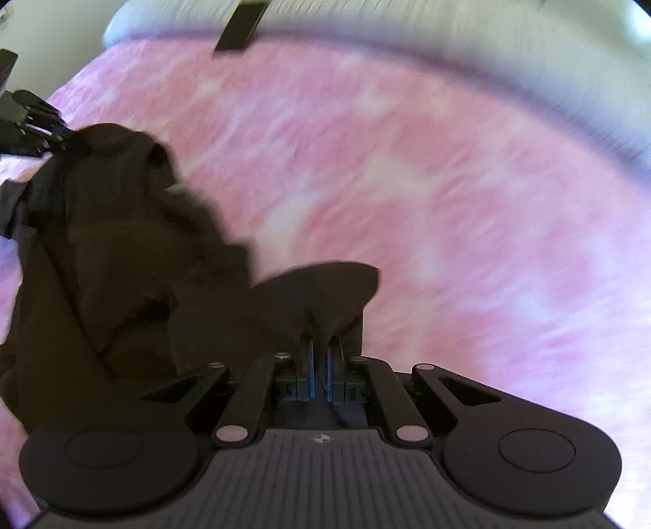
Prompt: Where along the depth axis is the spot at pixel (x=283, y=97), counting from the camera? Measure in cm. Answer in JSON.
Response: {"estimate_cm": 38.6}

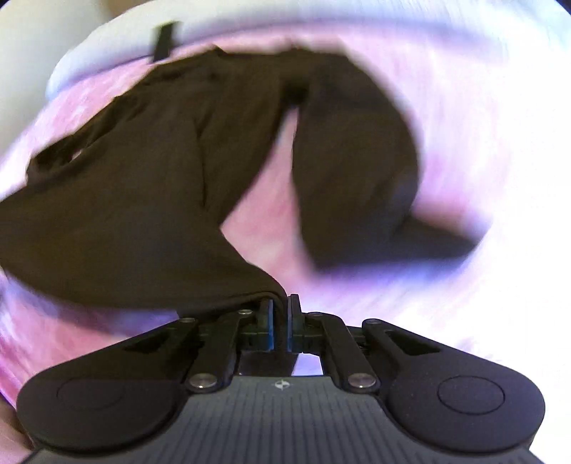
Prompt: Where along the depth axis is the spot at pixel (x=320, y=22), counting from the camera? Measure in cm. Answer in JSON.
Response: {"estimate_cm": 50.6}

